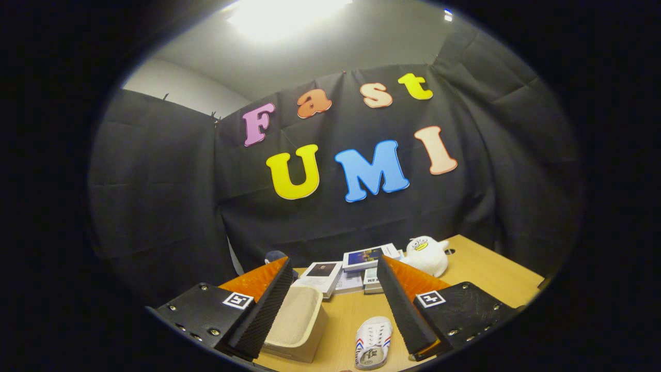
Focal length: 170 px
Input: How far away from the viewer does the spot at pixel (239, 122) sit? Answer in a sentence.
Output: The camera is separated from the spot at pixel (239, 122) by 1.047 m.
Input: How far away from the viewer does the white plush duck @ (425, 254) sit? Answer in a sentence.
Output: The camera is separated from the white plush duck @ (425, 254) by 0.491 m.
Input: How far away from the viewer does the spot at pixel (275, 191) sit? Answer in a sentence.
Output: The camera is separated from the spot at pixel (275, 191) by 0.984 m.
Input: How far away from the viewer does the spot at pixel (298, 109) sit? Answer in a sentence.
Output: The camera is separated from the spot at pixel (298, 109) by 1.002 m.
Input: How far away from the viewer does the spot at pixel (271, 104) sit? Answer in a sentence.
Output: The camera is separated from the spot at pixel (271, 104) by 1.036 m.
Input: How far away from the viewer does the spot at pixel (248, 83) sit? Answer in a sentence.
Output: The camera is separated from the spot at pixel (248, 83) by 1.841 m.
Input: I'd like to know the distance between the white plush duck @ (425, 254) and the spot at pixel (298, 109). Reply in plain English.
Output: Straight-line distance, the white plush duck @ (425, 254) to the spot at pixel (298, 109): 1.168 m.
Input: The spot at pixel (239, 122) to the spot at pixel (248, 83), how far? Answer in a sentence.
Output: The direct distance between the spot at pixel (239, 122) and the spot at pixel (248, 83) works out to 1.663 m.
